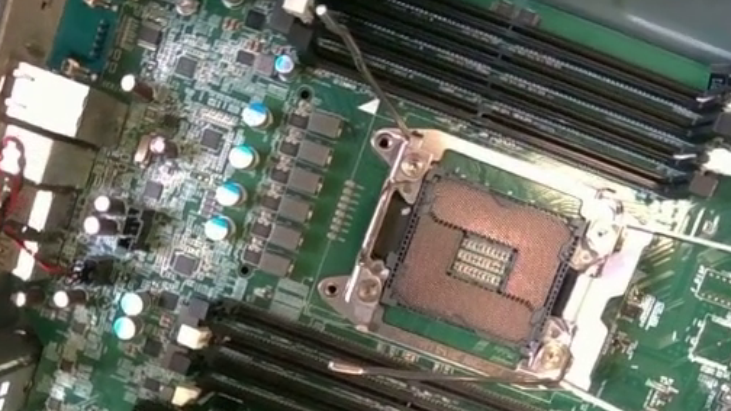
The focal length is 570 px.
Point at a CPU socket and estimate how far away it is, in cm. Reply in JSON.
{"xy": [469, 265], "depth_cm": 20.8}
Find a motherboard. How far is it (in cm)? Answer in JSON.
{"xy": [591, 233], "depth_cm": 20.0}
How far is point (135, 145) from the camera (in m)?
0.206
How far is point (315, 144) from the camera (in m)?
0.198
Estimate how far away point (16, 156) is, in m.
0.179
